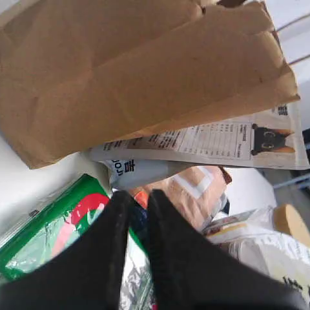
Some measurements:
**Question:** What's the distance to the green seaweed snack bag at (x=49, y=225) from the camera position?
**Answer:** 28.8 cm.

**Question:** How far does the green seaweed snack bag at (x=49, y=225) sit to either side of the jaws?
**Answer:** 8.2 cm to the left.

